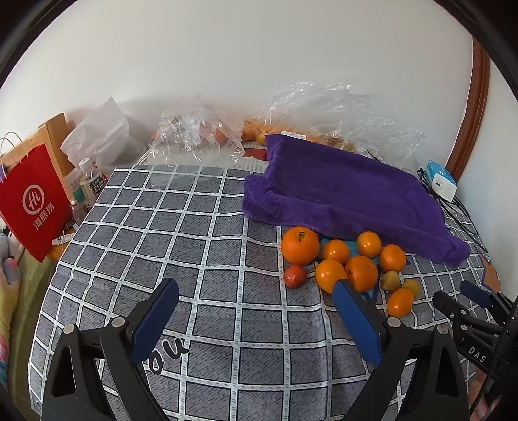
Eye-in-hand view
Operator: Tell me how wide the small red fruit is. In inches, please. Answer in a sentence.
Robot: The small red fruit measures 1.0 inches across.
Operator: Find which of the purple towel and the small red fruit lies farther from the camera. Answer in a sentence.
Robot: Comparing the purple towel with the small red fruit, the object at greater depth is the purple towel.
